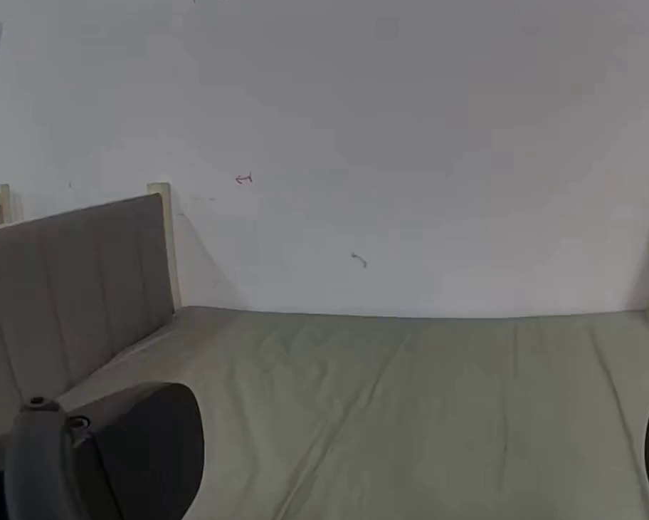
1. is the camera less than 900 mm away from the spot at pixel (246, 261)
Nope
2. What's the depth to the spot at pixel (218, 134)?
1124 mm
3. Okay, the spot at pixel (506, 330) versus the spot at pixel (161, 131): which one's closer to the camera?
The spot at pixel (506, 330)
